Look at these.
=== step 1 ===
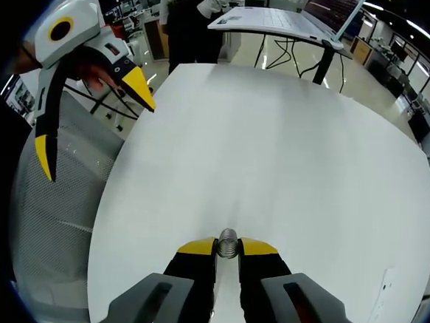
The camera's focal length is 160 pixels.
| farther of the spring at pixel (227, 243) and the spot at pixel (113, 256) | spot at pixel (113, 256) |
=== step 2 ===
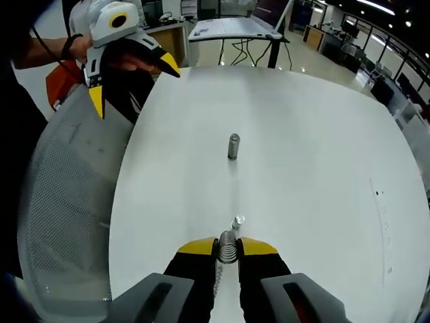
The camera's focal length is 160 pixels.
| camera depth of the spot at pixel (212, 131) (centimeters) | 30.9 |
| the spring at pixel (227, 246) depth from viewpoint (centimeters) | 10.7 |
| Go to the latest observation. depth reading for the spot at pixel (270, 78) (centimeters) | 42.7 |
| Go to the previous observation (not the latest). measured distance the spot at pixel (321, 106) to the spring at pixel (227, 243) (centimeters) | 34.5 |
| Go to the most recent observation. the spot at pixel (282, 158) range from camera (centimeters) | 27.1 |
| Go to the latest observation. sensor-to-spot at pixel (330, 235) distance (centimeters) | 19.0 |
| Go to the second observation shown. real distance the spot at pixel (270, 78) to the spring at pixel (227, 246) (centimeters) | 48.8 |
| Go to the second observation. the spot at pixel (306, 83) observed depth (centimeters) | 43.2 |
